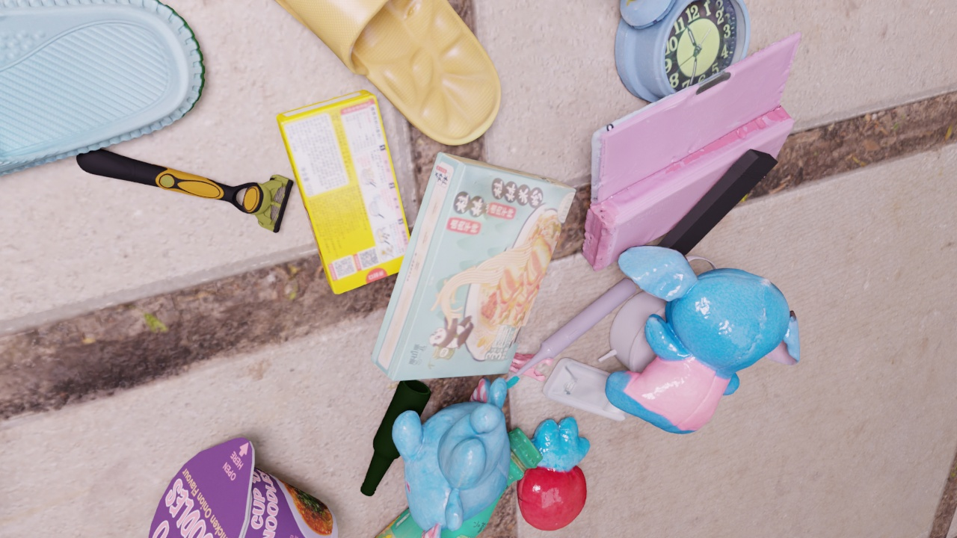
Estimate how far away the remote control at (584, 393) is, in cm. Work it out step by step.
Opposite edges: (543, 386), (625, 415)
Real size across the line of sight ≈ 9.8 cm
Apparent size = √((625 − 543)² + (415 − 386)²) = 87 px
Focal length ≈ 690 px
Distance from the camera = focal length × real size ÷ apparent size = 690 × 9.8 ÷ 87 = 77.7 cm
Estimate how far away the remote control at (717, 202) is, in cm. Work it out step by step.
Opposite edges: (766, 153), (673, 249)
Real size across the line of sight ≈ 13.5 cm
Apparent size = √((766 − 673)² + (249 − 153)²) = 134 px
Distance from the camera = focal length × real size ÷ apparent size = 690 × 13.5 ÷ 134 = 69.5 cm
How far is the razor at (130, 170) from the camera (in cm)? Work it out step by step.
Opposite edges: (77, 154), (282, 219)
Real size across the line of sight ≈ 15.6 cm
Apparent size = √((282 − 77)² + (219 − 154)²) = 215 px
Distance from the camera = focal length × real size ÷ apparent size = 690 × 15.6 ÷ 215 = 50.1 cm
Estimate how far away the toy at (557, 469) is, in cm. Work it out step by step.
Opposite edges: (563, 418), (555, 530)
Real size across the line of sight ≈ 12.6 cm
Apparent size = √((563 − 555)² + (530 − 418)²) = 112 px
Distance from the camera = focal length × real size ÷ apparent size = 690 × 12.6 ÷ 112 = 77.6 cm
